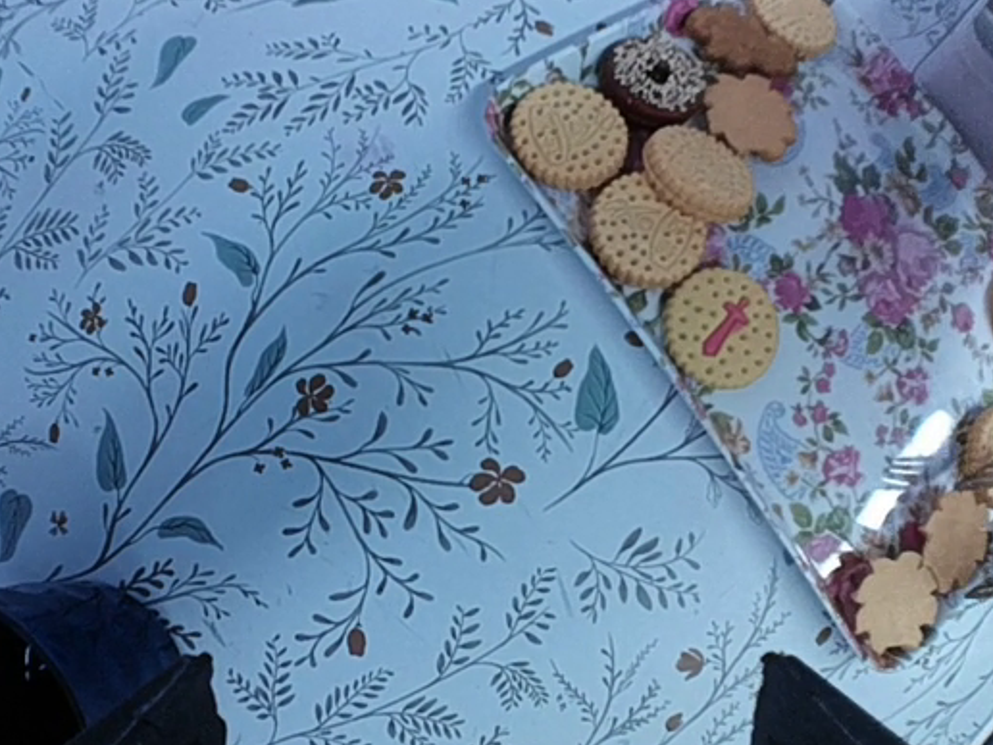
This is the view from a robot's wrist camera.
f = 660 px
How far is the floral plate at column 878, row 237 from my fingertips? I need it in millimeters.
about 268 millimeters
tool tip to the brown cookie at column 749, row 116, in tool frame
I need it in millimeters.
113 millimeters right / 77 millimeters up / 213 millimeters forward
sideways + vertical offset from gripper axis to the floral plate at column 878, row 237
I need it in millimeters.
179 millimeters right / 30 millimeters up
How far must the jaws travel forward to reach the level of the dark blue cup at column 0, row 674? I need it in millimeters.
about 45 millimeters
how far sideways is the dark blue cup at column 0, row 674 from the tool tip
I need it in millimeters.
171 millimeters left
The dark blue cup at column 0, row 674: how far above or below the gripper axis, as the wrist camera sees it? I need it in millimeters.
83 millimeters down
